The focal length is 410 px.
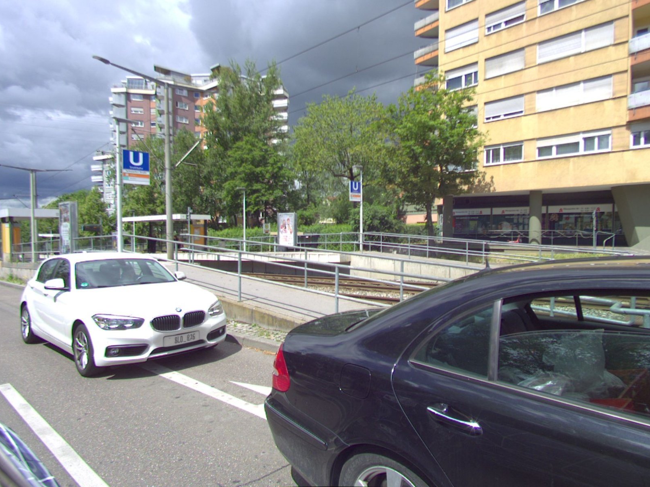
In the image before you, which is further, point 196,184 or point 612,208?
point 196,184

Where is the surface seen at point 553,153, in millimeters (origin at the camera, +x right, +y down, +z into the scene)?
(13358, -5118, 23428)

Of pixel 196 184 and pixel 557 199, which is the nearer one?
pixel 557 199

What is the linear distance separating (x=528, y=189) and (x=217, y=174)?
40569 millimetres

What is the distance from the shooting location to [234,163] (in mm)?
53470

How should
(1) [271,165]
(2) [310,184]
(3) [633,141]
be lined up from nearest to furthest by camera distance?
(3) [633,141] < (1) [271,165] < (2) [310,184]

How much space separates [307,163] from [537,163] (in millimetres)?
19179

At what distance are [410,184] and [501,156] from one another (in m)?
6.43

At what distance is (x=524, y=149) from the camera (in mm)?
24530

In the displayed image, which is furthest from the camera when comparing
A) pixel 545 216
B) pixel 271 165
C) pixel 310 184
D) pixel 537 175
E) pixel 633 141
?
pixel 310 184

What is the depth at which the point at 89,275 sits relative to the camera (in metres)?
7.23

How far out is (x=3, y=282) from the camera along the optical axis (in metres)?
20.1

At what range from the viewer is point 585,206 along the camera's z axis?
25595mm

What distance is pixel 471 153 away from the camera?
76.6ft

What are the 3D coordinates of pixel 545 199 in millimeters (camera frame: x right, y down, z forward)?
(15016, -2913, 27281)

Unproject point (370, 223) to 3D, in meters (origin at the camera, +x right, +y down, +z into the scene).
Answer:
(3.43, -1.43, 30.33)

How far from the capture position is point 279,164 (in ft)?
167

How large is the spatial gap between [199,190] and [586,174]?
4839 centimetres

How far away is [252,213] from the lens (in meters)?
49.5

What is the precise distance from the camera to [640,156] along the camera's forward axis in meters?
20.4

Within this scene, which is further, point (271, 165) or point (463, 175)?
point (271, 165)

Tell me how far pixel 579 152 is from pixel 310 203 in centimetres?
4837

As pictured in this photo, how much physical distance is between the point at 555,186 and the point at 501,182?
3.20 m
